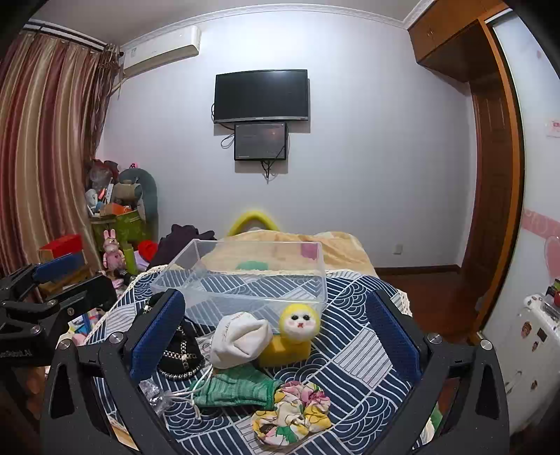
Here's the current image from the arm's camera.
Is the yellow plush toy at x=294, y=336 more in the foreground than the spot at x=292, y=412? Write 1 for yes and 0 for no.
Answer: 0
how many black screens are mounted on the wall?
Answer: two
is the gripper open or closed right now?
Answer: open
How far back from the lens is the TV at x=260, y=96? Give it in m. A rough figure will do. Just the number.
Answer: 1.4
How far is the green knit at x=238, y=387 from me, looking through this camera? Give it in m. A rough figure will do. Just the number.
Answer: 0.2
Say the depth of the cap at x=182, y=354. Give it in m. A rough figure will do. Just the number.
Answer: 0.2
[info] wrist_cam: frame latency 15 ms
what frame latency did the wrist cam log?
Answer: 15 ms
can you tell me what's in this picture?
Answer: a black gripper with blue pads faces a bed with a patterned blue and white cover, where a clear plastic bin, some cloths and a yellow toy with a white face are lying, in a room with striped curtains and wall-mounted screens.
